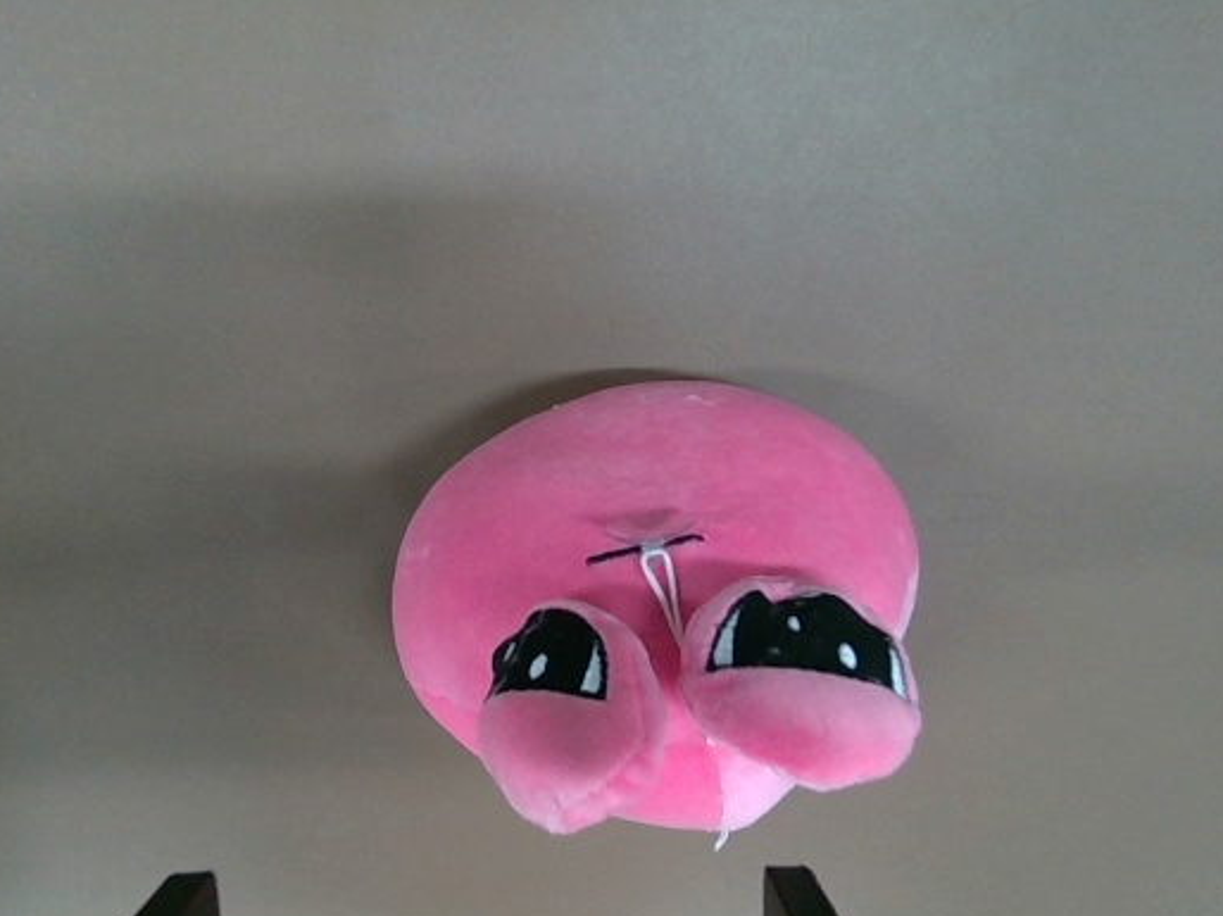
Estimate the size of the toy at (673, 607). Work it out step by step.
Real size ~ 17.3 cm
Edge pixels: (393, 612), (912, 604)
Apparent size = sqrt((912 - 393)**2 + (612 - 604)**2) = 519 px
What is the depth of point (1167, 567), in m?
0.400
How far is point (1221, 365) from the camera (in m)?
0.364
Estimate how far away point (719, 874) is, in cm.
47.3
